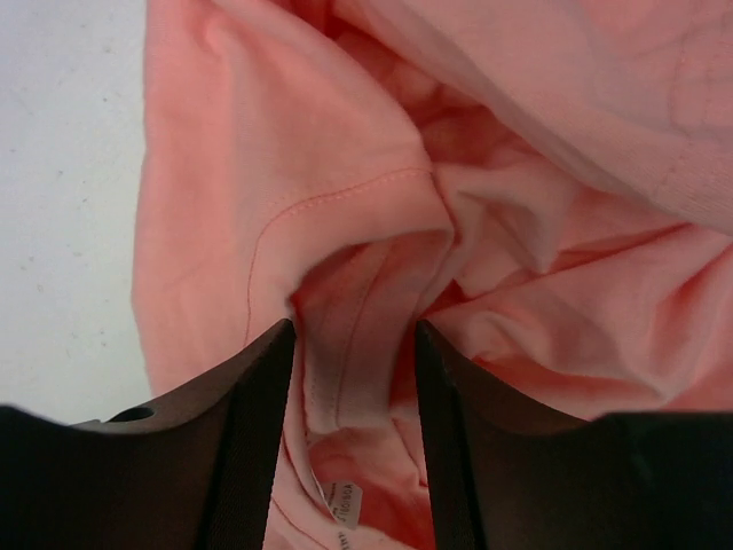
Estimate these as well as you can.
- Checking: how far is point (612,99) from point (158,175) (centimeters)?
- 14.0 centimeters
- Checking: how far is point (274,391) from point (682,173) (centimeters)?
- 10.8 centimeters
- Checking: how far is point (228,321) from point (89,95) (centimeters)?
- 13.5 centimeters
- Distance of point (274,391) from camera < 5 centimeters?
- no
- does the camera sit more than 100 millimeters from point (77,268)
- yes
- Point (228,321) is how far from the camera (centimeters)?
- 15.9 centimeters
